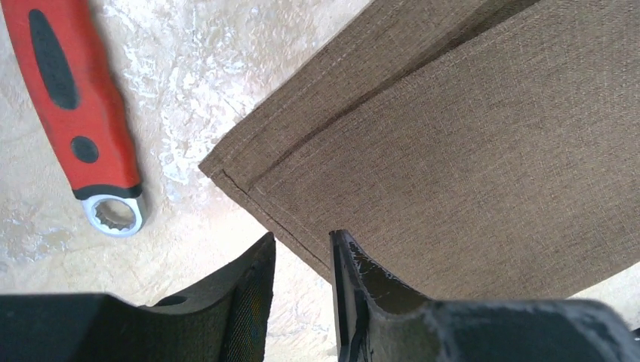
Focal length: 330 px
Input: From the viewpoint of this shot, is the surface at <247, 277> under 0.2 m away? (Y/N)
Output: Y.
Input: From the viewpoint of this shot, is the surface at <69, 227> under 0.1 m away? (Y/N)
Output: N.
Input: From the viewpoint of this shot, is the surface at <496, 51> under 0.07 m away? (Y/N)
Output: N.
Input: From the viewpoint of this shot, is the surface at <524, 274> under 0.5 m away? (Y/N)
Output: Y.
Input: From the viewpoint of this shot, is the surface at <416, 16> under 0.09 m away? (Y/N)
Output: N.
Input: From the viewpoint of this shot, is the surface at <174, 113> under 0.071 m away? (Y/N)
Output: N.
